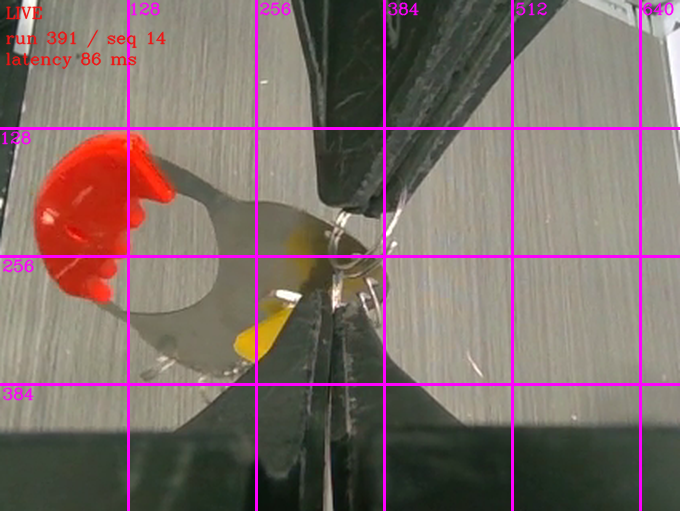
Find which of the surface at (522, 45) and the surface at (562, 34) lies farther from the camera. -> the surface at (562, 34)
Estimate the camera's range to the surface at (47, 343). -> 0.423 metres
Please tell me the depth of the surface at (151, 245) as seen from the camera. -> 0.468 metres
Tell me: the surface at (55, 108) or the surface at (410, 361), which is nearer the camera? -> the surface at (55, 108)
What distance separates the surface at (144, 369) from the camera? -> 0.449 metres
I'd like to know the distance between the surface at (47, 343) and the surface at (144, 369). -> 0.062 metres
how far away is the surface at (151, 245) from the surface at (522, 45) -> 0.372 metres
